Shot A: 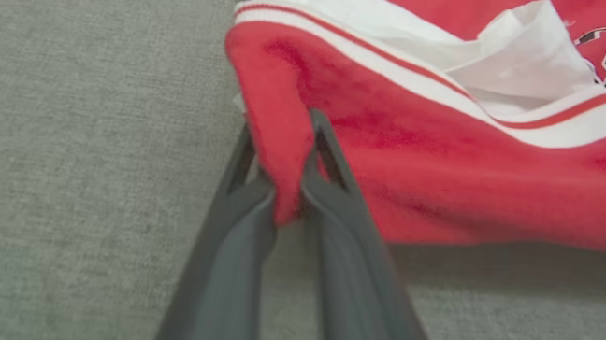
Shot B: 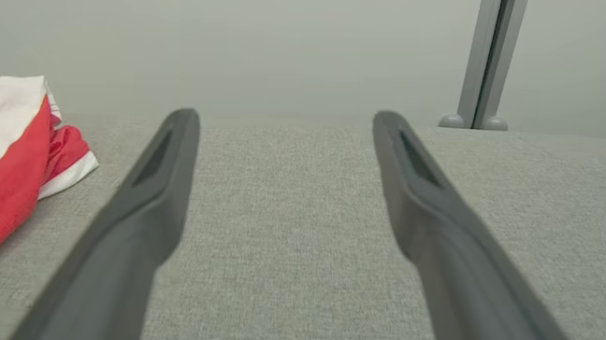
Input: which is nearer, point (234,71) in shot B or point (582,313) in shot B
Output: point (582,313) in shot B
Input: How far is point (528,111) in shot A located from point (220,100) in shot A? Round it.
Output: 12 cm
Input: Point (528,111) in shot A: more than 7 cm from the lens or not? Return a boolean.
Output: true
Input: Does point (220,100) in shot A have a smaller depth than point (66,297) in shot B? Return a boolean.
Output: false
